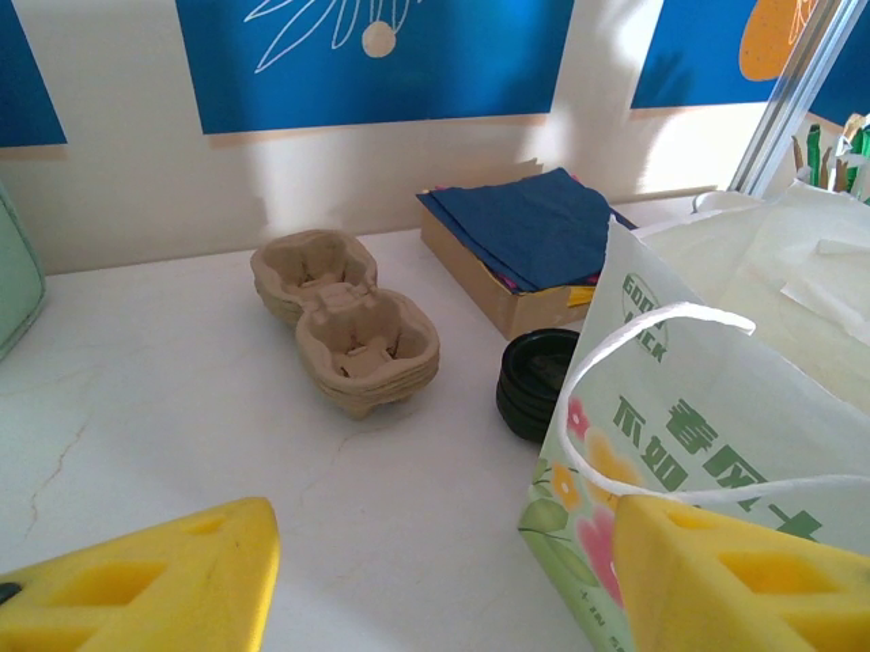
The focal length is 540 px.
What lateral offset do the fingertips have to make up to be aligned with the bag at (693, 406)?
1) 93 mm to the right 2) 93 mm to the left
1
Forward distance along the gripper's pointing direction, fingertips to the bag at (693, 406)?
1) 48 mm 2) 95 mm
2
